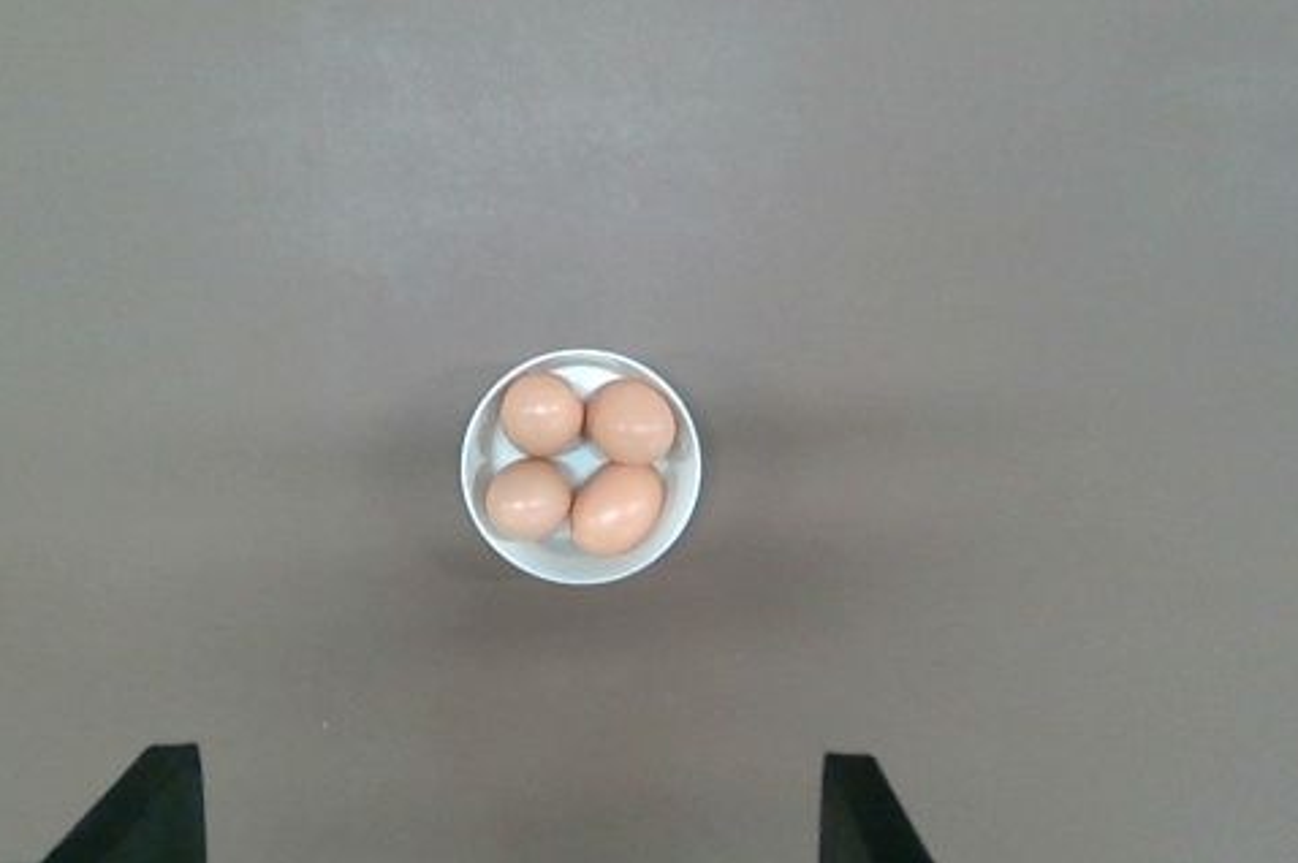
Hey, how wide's the topmost egg at <539, 408> (millimetres)?

The real width of the topmost egg at <539, 408> is roughly 40 mm.

Any idea how wide the white bowl at <549, 557> is (millimetres)?

The estimated width of the white bowl at <549, 557> is 119 mm.

Checking: how far is the topmost egg at <539, 408> from my camera right now (millimetres)?

The topmost egg at <539, 408> appears at a camera distance of 512 mm.

